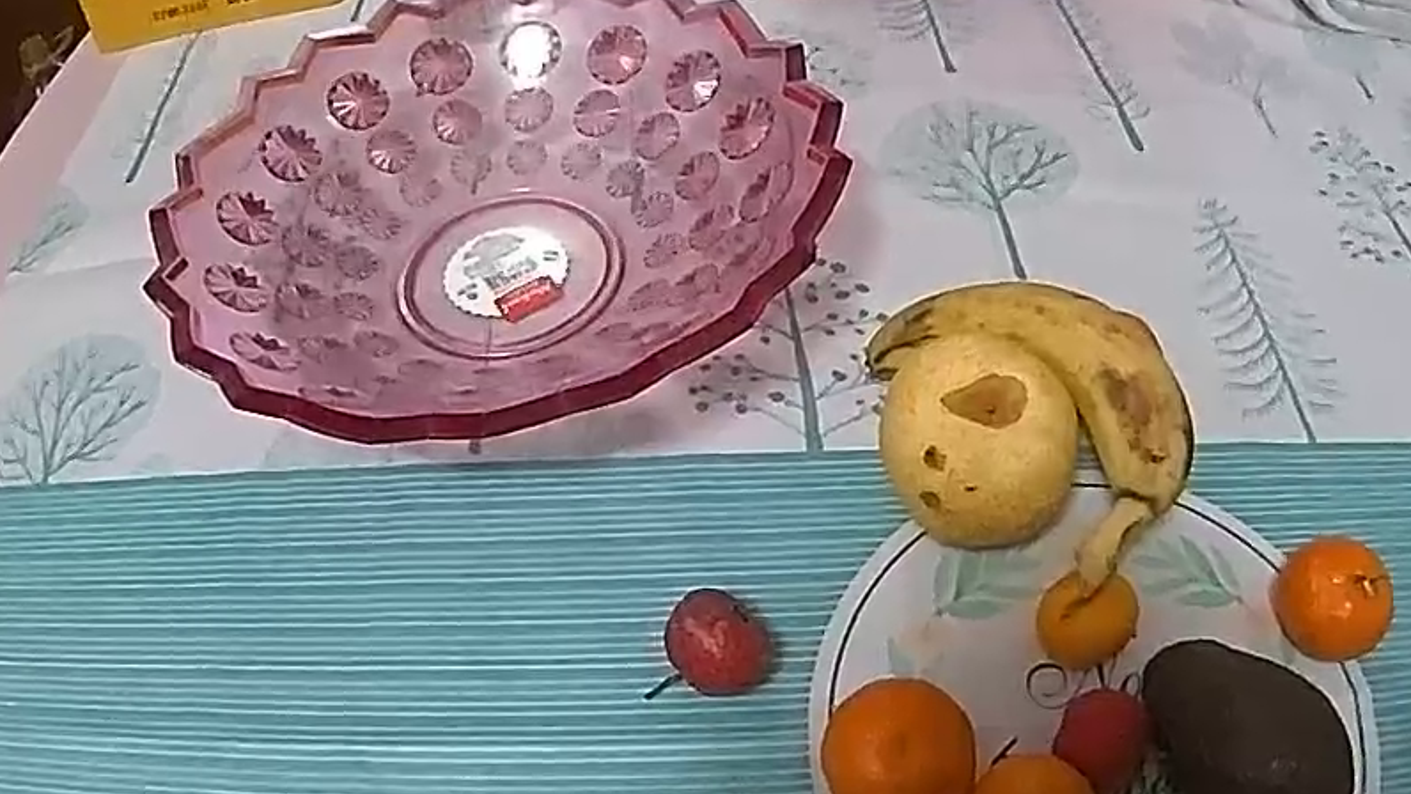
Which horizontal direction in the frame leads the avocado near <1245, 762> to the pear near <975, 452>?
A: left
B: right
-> A
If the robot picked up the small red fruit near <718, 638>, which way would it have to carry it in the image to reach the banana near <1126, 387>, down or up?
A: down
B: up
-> B
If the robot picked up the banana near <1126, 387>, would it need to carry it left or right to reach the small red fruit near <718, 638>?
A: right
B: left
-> B
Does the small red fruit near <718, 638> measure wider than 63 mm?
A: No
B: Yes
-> A
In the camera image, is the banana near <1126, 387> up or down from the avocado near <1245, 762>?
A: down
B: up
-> B
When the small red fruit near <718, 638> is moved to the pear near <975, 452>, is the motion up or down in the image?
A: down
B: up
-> B
